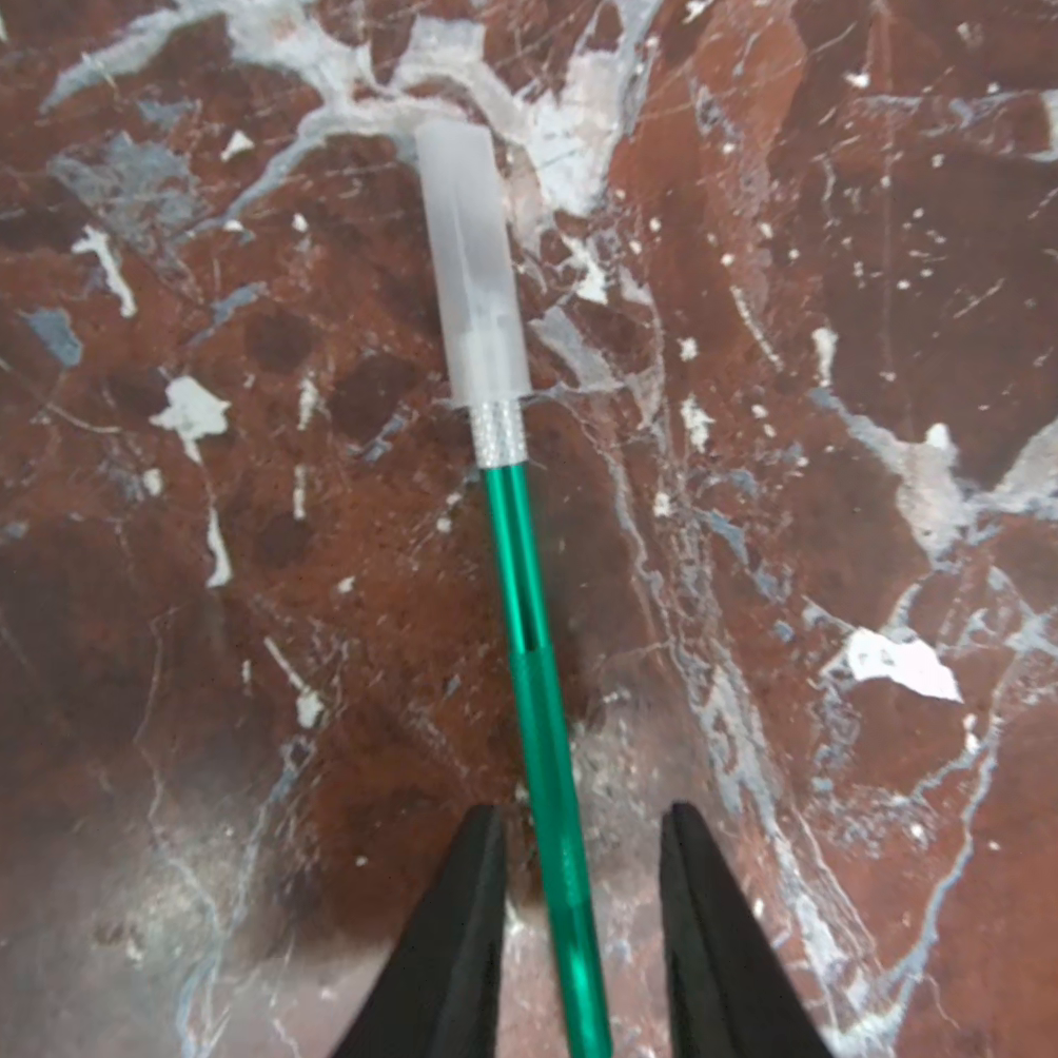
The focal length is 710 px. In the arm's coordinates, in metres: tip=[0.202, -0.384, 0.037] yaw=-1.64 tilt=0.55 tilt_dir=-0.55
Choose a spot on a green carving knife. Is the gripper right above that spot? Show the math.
Green carving knife: pixel (526, 599)
Where the gripper would land: (548, 778)
Error right in the picture ≈ -0.004 m
Error up in the picture ≈ 0.028 m
Picture right, in the arm's axes = (cos(yaw), sin(yaw)) = (cos(-1.64), sin(-1.64)) = (-0.069, -0.998)
Picture up, in the arm's axes = (-sin(yaw), cos(yaw)) = (0.998, -0.069)
Move = error right * picture right + error up * picture up = -0.004 * (-0.069, -0.998) + 0.028 * (0.998, -0.069) = (0.028, 0.002) m
Goal = tip + move = (0.202, -0.384) + (0.028, 0.002) = (0.230, -0.382) m
Length of the move = sqrt(0.028^2 + 0.002^2) = 0.028 m
Lined up (within 0.02 m)? 0.028 >= 0.02, so no
